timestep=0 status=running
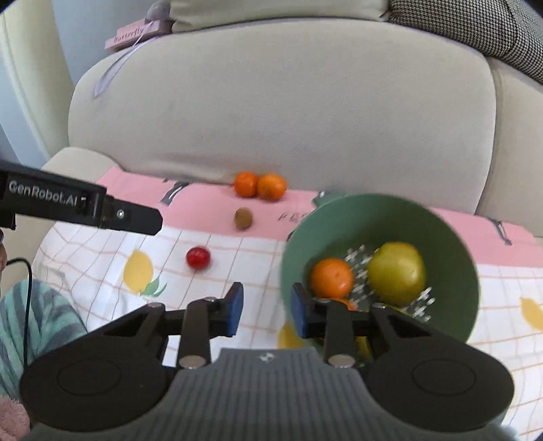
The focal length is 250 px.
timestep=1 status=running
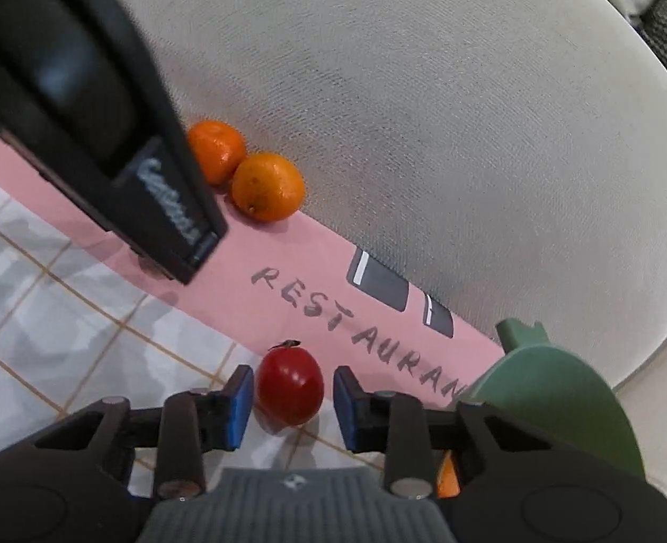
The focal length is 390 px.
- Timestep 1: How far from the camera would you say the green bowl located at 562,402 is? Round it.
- 7 inches.
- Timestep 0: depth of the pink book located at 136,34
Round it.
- 15 inches or so.
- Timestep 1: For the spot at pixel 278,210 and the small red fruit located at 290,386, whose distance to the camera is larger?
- The spot at pixel 278,210 is farther.
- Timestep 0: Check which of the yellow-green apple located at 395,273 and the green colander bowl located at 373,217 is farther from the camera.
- The farther one is the green colander bowl.
